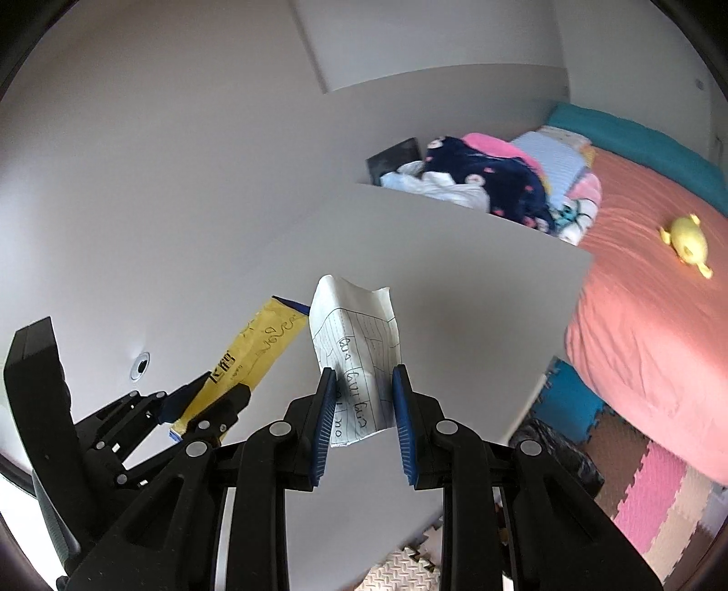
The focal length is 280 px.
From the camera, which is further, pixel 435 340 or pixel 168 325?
pixel 168 325

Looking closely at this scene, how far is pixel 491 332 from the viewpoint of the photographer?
25.4 cm

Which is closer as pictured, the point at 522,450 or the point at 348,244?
the point at 522,450

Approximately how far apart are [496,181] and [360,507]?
586 millimetres

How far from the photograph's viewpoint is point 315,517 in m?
0.183

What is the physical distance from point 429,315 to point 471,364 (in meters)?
0.072

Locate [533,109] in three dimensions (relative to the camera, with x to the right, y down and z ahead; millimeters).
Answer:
(881, -1020, 970)

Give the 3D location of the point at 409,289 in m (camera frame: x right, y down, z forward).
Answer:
(0.053, -0.020, 0.321)

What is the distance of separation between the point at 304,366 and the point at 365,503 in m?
0.156

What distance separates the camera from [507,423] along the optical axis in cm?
19.4

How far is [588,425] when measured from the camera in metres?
0.671

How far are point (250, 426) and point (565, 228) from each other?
81.5 cm

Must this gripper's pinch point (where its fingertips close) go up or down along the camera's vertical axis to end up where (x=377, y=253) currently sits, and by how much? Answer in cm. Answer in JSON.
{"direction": "up", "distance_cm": 11.0}

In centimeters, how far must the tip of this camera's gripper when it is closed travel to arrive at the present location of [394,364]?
1.6

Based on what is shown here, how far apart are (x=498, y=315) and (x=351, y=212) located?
12.75 inches

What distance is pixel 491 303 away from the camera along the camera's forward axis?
0.274 metres

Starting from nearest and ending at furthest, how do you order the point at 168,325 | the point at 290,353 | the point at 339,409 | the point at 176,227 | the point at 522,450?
the point at 522,450 < the point at 339,409 < the point at 290,353 < the point at 176,227 < the point at 168,325

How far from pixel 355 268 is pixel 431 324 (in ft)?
0.466

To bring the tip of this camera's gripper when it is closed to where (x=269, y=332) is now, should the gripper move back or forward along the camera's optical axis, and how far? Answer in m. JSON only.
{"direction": "forward", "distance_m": 0.060}

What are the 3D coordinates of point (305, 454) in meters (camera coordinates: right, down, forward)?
(-0.016, 0.041, 0.069)

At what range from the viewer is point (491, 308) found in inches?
10.67

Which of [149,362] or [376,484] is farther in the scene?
[149,362]

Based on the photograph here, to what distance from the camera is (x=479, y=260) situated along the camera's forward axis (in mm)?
319

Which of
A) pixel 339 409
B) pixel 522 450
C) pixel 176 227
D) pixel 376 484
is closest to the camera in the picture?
pixel 522 450

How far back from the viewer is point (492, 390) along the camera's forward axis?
0.712 ft

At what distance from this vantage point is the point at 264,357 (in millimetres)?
181

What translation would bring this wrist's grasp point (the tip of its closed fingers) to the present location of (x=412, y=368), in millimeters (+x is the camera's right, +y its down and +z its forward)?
(45, 21, 126)
